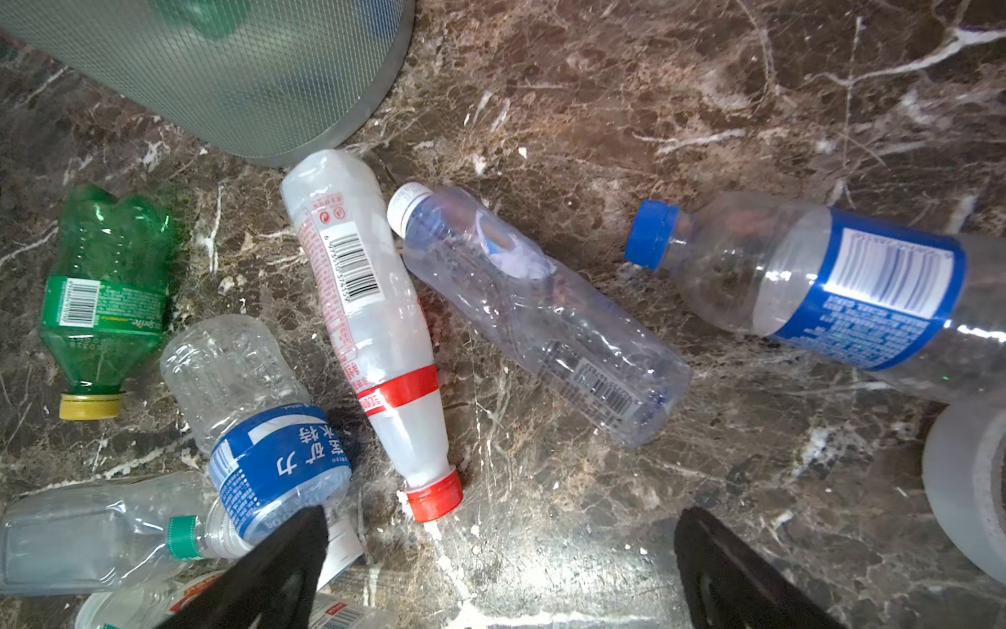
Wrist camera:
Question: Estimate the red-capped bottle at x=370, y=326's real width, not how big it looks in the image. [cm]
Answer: Approx. 5.1 cm

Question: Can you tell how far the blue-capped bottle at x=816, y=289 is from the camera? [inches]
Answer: Approx. 5.4 in

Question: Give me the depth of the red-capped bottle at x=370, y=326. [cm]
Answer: Approx. 18.8 cm

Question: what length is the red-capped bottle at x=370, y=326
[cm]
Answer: Approx. 20.3 cm

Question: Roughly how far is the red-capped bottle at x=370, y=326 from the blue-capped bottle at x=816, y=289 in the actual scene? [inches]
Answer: Approx. 7.9 in

